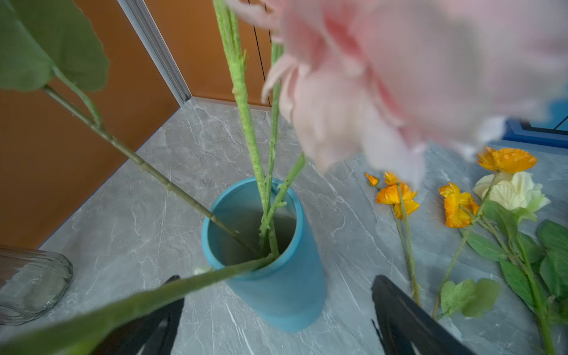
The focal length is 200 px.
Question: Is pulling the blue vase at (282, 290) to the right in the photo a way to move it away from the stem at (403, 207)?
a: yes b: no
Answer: b

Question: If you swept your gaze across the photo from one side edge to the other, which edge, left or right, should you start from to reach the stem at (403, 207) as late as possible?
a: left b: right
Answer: a

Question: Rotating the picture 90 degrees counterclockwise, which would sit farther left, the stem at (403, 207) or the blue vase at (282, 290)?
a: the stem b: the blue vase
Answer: a

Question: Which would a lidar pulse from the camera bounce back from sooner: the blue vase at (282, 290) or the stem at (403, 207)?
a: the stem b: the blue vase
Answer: b

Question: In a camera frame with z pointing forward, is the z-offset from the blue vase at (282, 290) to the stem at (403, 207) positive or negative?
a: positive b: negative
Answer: a

